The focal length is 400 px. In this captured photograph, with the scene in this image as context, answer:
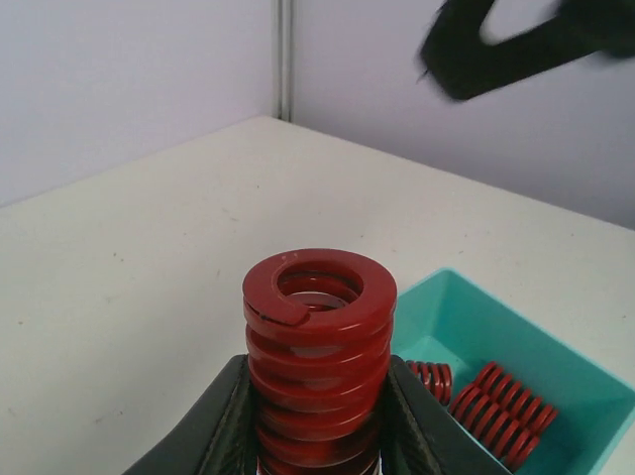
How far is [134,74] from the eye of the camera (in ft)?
1.763

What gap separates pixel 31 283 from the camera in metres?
0.362

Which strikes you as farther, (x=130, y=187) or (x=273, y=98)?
(x=273, y=98)

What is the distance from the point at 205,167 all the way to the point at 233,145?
88 millimetres

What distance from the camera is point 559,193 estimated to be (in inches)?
22.49

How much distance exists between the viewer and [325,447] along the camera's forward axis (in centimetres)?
7.8

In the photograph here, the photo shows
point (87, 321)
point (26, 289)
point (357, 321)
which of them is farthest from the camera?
point (26, 289)

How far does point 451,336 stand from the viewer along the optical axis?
320 mm

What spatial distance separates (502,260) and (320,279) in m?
0.403

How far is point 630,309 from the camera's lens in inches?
15.17

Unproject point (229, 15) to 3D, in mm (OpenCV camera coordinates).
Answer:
(-139, -353, 626)

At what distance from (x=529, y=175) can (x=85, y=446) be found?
61.4cm

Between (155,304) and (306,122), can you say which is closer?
(155,304)

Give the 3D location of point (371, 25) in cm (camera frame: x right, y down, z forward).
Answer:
(8.5, -33.5, 62.4)

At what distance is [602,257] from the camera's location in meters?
0.453

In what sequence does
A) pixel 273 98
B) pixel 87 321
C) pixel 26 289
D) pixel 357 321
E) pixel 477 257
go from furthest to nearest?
pixel 273 98 > pixel 477 257 > pixel 26 289 > pixel 87 321 > pixel 357 321

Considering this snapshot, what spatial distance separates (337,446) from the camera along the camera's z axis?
0.078 metres

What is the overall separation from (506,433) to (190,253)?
0.319 m

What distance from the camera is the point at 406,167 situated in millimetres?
612

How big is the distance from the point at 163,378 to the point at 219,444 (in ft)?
0.857

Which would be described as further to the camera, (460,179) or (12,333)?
(460,179)

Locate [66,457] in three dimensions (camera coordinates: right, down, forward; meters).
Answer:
(-0.157, 0.137, 0.243)

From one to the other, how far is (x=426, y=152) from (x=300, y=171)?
22.8 centimetres
